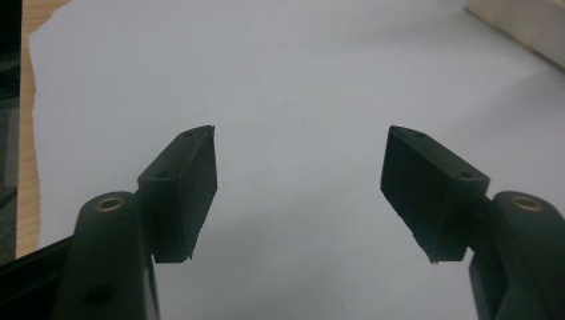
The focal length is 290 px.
Along the viewing direction, how far away is the tub at (525, 26) (m)? Number only.
Answer:
0.320
Estimate depth: point (101, 115). I need it in m. Number only.
Answer:
0.213
Camera distance of point (296, 299) (m)? Number only.
Answer:
0.149
